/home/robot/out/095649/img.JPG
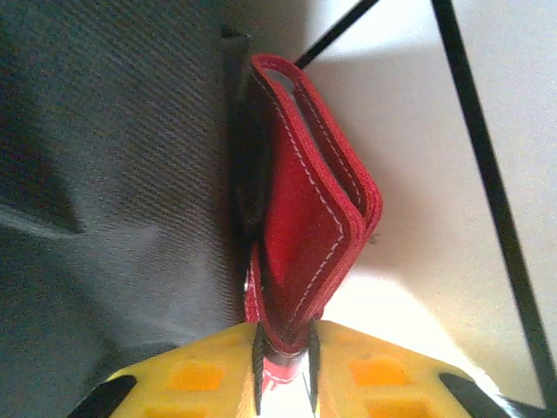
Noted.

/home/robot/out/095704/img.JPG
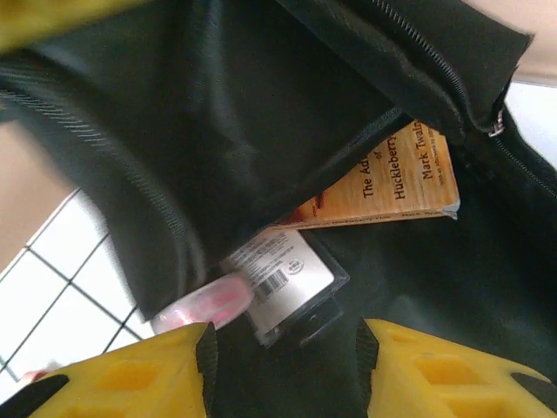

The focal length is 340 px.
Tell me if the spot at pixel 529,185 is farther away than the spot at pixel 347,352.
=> no
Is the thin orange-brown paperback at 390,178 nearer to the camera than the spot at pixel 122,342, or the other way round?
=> thin orange-brown paperback at 390,178
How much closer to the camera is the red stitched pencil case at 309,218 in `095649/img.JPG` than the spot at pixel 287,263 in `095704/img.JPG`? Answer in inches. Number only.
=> 8.6
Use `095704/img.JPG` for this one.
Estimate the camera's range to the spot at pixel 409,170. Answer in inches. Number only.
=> 10.9
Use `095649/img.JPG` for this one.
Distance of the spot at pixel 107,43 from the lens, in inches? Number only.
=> 2.6
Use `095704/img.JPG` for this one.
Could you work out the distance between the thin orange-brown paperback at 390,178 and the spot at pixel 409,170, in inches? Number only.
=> 0.6
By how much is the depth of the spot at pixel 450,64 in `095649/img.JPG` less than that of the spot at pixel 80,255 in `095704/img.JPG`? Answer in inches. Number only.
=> 13.0
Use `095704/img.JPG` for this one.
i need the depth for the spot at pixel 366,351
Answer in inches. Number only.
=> 3.5
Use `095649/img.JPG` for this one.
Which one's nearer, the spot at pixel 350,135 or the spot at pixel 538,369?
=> spot at pixel 538,369
